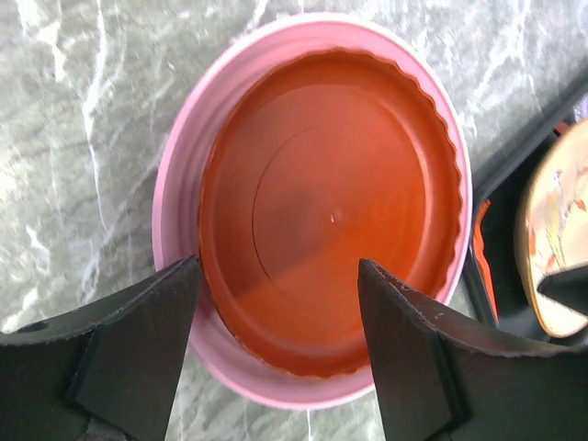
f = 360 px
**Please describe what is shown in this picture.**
Two black gripper fingers are positioned over a pink, oval dish with a reddish-orange interior on a grey marbled surface, with a black object and part of a round, pale item at the right edge.

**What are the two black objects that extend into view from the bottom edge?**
Gripper fingers.

**Distance between the point at (179,184) and the spot at pixel (279,196) please
[meters] Just the number.**
0.057

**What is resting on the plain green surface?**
The surface is grey and marbled, not plain green; a pink and reddish-orange dish rests on it.

